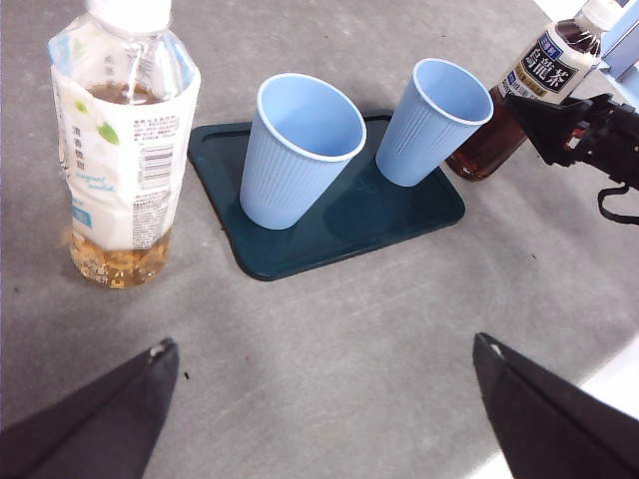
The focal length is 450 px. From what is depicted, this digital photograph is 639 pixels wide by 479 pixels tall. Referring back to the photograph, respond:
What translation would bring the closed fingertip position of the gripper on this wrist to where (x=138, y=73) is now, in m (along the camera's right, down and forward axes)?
(-0.081, -0.101, 0.071)

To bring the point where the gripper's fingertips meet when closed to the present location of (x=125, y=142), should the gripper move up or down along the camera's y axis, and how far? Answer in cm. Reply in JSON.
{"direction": "up", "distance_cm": 7.4}

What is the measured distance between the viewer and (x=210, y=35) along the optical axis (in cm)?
49.8

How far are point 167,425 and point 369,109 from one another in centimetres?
39.9

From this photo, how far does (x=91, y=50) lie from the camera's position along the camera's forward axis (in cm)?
18.6

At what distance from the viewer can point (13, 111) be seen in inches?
14.20

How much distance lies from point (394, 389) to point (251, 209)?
185 mm

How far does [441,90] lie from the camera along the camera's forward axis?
0.447 m

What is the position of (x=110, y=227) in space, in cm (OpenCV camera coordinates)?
(-12.1, -0.7, 25.4)

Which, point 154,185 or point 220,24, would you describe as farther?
point 220,24

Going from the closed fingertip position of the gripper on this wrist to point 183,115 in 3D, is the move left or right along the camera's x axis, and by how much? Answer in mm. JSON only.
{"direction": "left", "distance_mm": 68}

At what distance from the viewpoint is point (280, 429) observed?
1.019 feet

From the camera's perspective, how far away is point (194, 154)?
0.398 metres

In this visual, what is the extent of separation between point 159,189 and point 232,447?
0.172 m

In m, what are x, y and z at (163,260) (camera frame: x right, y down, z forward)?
(-0.117, 0.015, 0.324)

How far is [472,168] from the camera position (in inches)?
20.65

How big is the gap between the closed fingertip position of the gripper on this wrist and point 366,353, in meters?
0.252

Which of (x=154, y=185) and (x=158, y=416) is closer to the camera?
(x=158, y=416)

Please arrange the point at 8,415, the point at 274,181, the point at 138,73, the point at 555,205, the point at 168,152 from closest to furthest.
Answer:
the point at 138,73, the point at 168,152, the point at 8,415, the point at 274,181, the point at 555,205

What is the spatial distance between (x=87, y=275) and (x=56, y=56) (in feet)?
0.535

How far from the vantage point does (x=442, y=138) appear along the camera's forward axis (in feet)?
1.348

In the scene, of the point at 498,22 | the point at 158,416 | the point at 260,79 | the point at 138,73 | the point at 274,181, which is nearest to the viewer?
the point at 158,416

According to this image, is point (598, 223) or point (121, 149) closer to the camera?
point (121, 149)

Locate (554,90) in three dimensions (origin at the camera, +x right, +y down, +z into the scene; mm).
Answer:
(215, -142, 431)

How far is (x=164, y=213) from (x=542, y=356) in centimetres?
36.7

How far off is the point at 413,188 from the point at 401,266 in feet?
0.339

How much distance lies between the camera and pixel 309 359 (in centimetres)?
34.4
